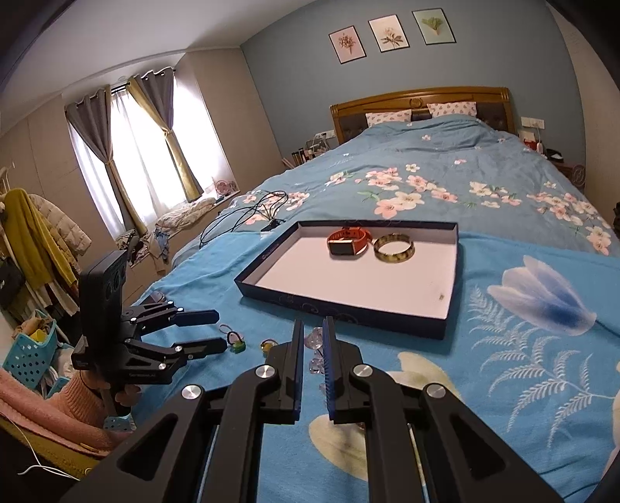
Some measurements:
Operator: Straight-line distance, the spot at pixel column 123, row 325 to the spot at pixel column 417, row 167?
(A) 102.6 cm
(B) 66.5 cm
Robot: (A) 102.6 cm
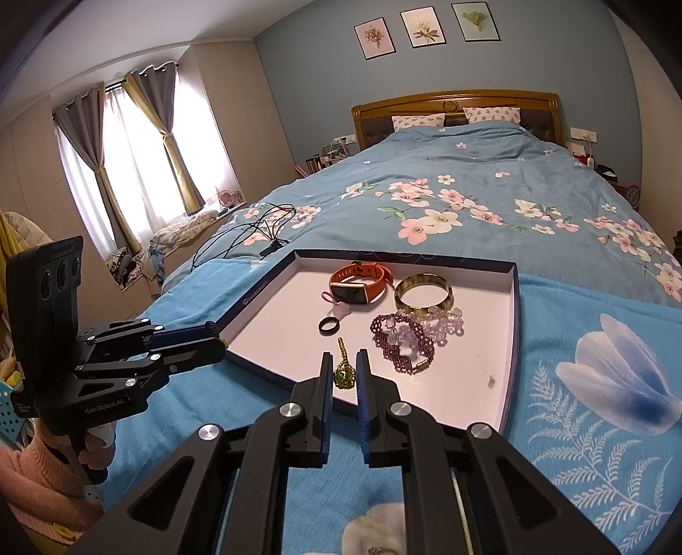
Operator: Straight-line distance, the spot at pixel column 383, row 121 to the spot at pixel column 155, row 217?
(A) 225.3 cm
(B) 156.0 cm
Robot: (A) 225.3 cm
